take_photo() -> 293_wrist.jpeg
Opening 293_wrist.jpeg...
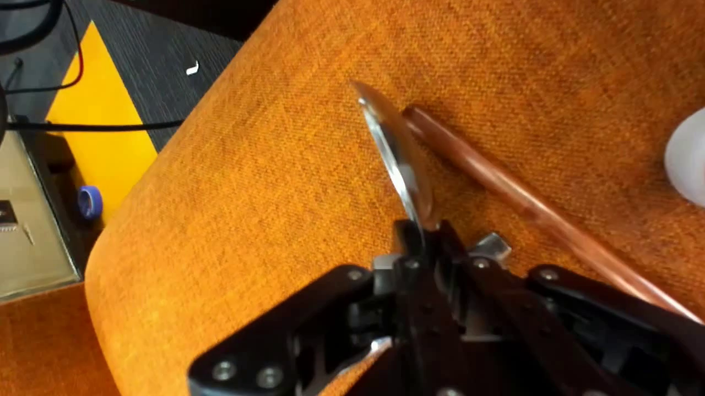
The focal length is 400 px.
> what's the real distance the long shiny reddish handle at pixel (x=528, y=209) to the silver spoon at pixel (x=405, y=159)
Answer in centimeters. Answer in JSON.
{"answer_cm": 5.1}
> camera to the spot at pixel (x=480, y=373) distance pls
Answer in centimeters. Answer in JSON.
{"answer_cm": 8.2}
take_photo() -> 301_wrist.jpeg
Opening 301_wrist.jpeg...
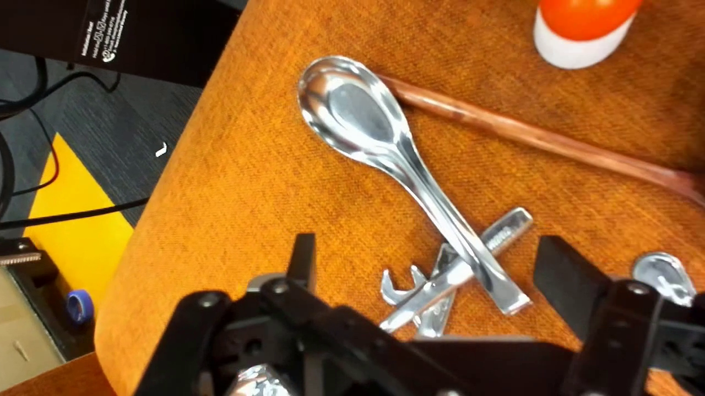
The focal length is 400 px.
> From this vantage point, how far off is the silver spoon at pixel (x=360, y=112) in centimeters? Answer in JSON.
{"answer_cm": 20.8}
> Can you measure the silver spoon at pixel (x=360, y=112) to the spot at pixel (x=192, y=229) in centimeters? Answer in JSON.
{"answer_cm": 16.6}
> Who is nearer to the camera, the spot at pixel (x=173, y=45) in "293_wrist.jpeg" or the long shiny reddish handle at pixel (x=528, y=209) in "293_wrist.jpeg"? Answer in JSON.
{"answer": "long shiny reddish handle at pixel (x=528, y=209) in \"293_wrist.jpeg\""}
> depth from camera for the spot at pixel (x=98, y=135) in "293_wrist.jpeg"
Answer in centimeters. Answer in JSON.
{"answer_cm": 132.2}
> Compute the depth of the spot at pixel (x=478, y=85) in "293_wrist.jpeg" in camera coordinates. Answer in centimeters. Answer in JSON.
{"answer_cm": 16.3}
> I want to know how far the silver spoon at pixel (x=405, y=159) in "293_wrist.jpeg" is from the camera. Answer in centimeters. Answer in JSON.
{"answer_cm": 15.5}
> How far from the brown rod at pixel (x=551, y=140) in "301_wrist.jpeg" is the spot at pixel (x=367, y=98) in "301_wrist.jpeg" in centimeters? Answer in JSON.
{"answer_cm": 8.8}
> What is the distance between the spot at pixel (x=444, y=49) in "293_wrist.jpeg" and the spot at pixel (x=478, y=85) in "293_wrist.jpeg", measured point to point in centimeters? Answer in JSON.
{"answer_cm": 2.2}
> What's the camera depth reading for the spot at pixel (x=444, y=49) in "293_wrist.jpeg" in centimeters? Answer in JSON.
{"answer_cm": 16.9}
